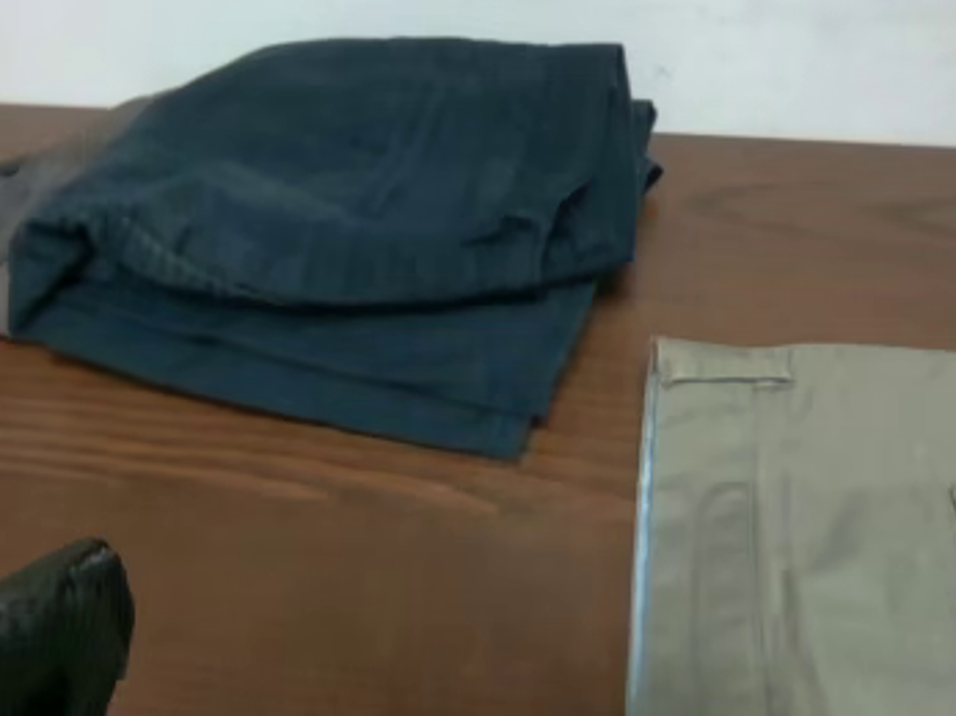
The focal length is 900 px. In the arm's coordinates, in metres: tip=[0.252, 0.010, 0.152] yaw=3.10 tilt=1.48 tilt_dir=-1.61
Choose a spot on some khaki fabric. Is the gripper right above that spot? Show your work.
Khaki fabric: at (814, 439)
Where the gripper would land: below the image
Gap right in the image ≈ 0.105 m
Gap up in the image ≈ 0.196 m
Image right, in the arm's axes = (cos(yaw), sin(yaw)) = (cos(3.10), sin(3.10)) = (-0.999, 0.042)
Image up, in the arm's axes = (-sin(yaw), cos(yaw)) = (-0.042, -0.999)
Move = gap right * image right + gap up * image up = 0.105 * (-0.999, 0.042) + 0.196 * (-0.042, -0.999) = (-0.113, -0.191) m
Goal = tip + move = (0.252, 0.010) + (-0.113, -0.191) = (0.139, -0.181) m
Distance to move = sqrt((-0.113)^2 + (-0.191)^2) = 0.222 m
Lined up (within 0.02 m)? 0.222 >= 0.02, so no
